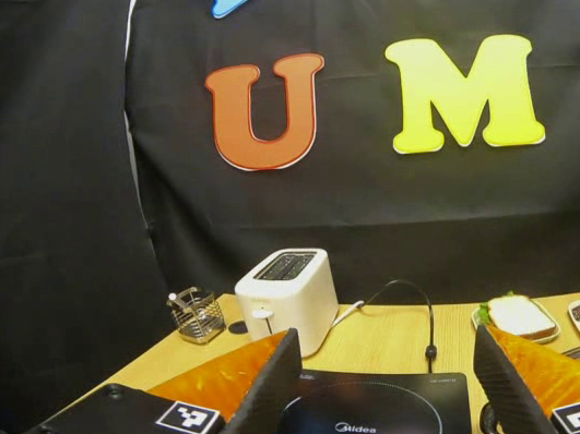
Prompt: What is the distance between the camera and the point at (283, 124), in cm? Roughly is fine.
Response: approximately 77 centimetres

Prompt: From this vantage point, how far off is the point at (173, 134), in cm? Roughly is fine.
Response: approximately 87 centimetres

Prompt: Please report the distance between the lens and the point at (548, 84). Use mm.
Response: approximately 534 millimetres

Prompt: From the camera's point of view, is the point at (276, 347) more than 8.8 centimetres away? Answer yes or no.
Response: yes

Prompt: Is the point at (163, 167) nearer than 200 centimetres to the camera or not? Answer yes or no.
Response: yes

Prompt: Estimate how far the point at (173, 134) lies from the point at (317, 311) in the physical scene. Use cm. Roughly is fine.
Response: approximately 62 centimetres

